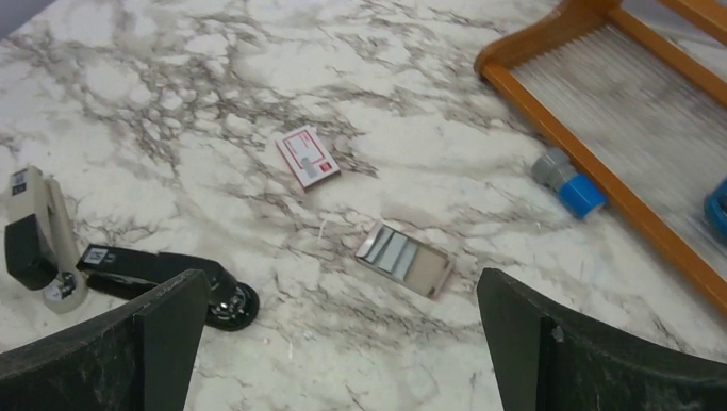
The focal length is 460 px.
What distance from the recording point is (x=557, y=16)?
48.4 centimetres

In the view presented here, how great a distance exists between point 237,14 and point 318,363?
0.46 metres

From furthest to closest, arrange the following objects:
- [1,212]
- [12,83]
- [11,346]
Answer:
[12,83] → [1,212] → [11,346]

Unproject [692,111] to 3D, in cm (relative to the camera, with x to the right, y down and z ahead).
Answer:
(32.6, -9.3, 45.9)

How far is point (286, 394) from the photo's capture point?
1.131 ft

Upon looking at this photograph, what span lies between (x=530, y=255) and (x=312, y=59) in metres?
0.33

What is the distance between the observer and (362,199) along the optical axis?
1.424ft

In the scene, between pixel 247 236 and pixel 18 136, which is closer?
pixel 247 236

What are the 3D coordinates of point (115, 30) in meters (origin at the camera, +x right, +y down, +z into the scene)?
(-0.322, -0.227, 0.600)

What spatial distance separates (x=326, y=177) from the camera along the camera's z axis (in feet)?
1.45

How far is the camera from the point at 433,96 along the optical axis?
498 mm

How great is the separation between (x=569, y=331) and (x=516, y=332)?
0.077 feet

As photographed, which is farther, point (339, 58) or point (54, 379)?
point (339, 58)

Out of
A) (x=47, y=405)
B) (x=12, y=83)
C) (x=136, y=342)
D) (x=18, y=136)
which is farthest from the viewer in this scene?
(x=12, y=83)

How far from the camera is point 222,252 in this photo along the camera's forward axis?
16.30 inches

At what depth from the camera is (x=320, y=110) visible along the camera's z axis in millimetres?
499

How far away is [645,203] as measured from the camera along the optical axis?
1.345 feet

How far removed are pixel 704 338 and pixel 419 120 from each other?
307 mm

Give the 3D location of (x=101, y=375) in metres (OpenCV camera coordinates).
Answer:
(-0.050, 0.032, 0.086)

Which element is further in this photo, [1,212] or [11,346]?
[1,212]

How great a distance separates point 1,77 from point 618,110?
2.345 feet

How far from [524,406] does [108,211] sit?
1.465ft

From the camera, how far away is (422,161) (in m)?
0.45
